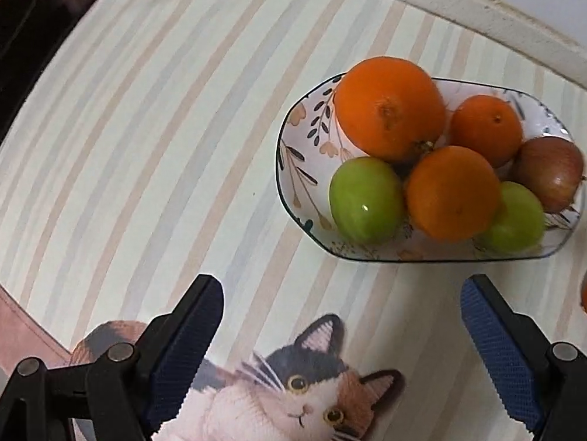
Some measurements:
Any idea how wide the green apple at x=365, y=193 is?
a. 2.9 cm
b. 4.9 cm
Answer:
b.
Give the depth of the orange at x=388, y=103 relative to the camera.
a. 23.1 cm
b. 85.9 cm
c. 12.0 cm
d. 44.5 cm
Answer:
a.
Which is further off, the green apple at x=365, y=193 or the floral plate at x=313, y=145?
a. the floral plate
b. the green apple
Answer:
a.
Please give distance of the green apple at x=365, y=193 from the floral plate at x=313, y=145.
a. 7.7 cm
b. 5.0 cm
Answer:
a.
